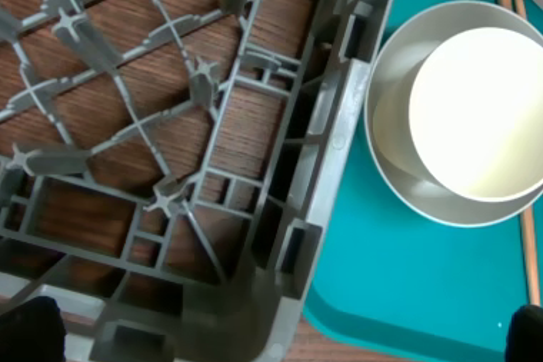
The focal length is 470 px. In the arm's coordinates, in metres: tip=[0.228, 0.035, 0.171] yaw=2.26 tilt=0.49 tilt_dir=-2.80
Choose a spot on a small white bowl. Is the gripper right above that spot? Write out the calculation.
Small white bowl: at (452, 19)
Where the gripper would land: (231, 220)
Error right in the picture ≈ 0.112 m
Error up in the picture ≈ 0.109 m
Picture right, in the arm's axes = (cos(yaw), sin(yaw)) = (cos(2.26), sin(2.26)) = (-0.636, 0.772)
Picture up, in the arm's axes = (-sin(yaw), cos(yaw)) = (-0.772, -0.636)
Move = error right × picture right + error up × picture up = 0.112 × (-0.636, 0.772) + 0.109 × (-0.772, -0.636) = (-0.155, 0.017) m
Goal = tip + move = (0.228, 0.035) + (-0.155, 0.017) = (0.073, 0.052) m
Distance to move = √((-0.155)² + 0.017²) = 0.156 m
Lined up (within 0.02 m)? 0.156 ≥ 0.02, so no
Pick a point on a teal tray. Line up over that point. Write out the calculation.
Teal tray: at (417, 292)
Where the gripper would land: (231, 220)
Error right in the picture ≈ 0.117 m
Error up in the picture ≈ -0.048 m
Picture right, in the arm's axes = (cos(yaw), sin(yaw)) = (cos(2.26), sin(2.26)) = (-0.636, 0.772)
Picture up, in the arm's axes = (-sin(yaw), cos(yaw)) = (-0.772, -0.636)
Move = error right × picture right + error up × picture up = 0.117 × (-0.636, 0.772) + (-0.048) × (-0.772, -0.636) = (-0.037, 0.121) m
Goal = tip + move = (0.228, 0.035) + (-0.037, 0.121) = (0.191, 0.156) m
Distance to move = √((-0.037)² + 0.121²) = 0.127 m
Lined up before moving (within 0.02 m)? 0.127 ≥ 0.02, so no
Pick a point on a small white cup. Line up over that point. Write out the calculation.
Small white cup: at (472, 128)
Where the gripper would land: (231, 220)
Error right in the picture ≈ 0.100 m
Error up in the picture ≈ 0.049 m
Picture right, in the arm's axes = (cos(yaw), sin(yaw)) = (cos(2.26), sin(2.26)) = (-0.636, 0.772)
Picture up, in the arm's axes = (-sin(yaw), cos(yaw)) = (-0.772, -0.636)
Move = error right × picture right + error up × picture up = 0.100 × (-0.636, 0.772) + 0.049 × (-0.772, -0.636) = (-0.101, 0.046) m
Goal = tip + move = (0.228, 0.035) + (-0.101, 0.046) = (0.127, 0.081) m
Distance to move = √((-0.101)² + 0.046²) = 0.111 m
Lined up before moving (within 0.02 m)? 0.111 ≥ 0.02, so no
